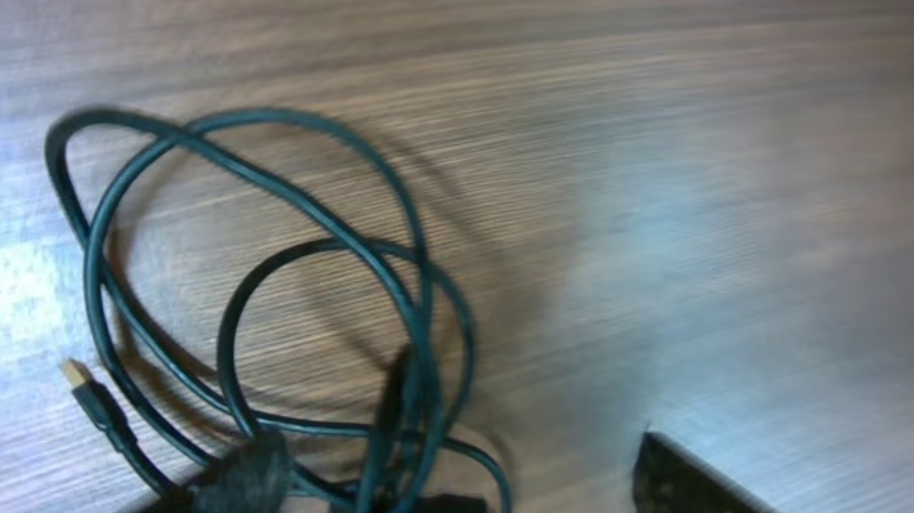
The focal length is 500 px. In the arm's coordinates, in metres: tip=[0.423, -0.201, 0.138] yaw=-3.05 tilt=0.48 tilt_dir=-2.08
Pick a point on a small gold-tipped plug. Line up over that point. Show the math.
Small gold-tipped plug: pixel (76, 377)
Going straight down, the gripper lands at: (378, 331)
Error right in the picture ≈ -0.123 m
Error up in the picture ≈ -0.014 m
Picture right, in the arm's axes = (cos(yaw), sin(yaw)) = (cos(-3.05), sin(-3.05)) = (-0.996, -0.091)
Picture up, in the arm's axes = (-sin(yaw), cos(yaw)) = (0.091, -0.996)
Move = error right · picture right + error up · picture up = -0.123 · (-0.996, -0.091) + (-0.014) · (0.091, -0.996) = (0.121, 0.025) m
Goal = tip + move = (0.423, -0.201) + (0.121, 0.025) = (0.544, -0.176) m
Length of the move = √(0.121² + 0.025²) = 0.124 m
Lined up already (within 0.02 m)? 0.124 ≥ 0.02, so no
